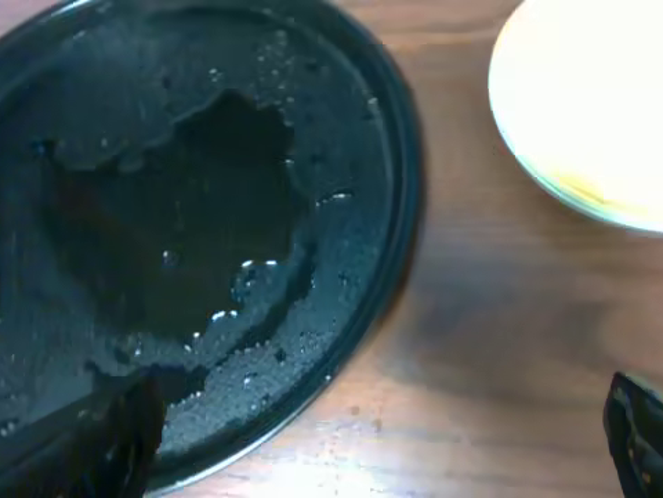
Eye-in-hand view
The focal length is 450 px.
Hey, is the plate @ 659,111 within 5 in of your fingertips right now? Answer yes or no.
no
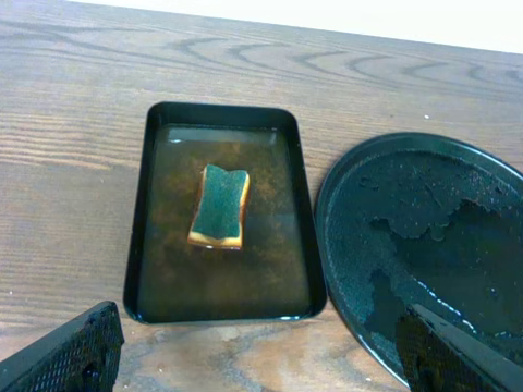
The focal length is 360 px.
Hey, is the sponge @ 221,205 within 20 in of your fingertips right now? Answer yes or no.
yes
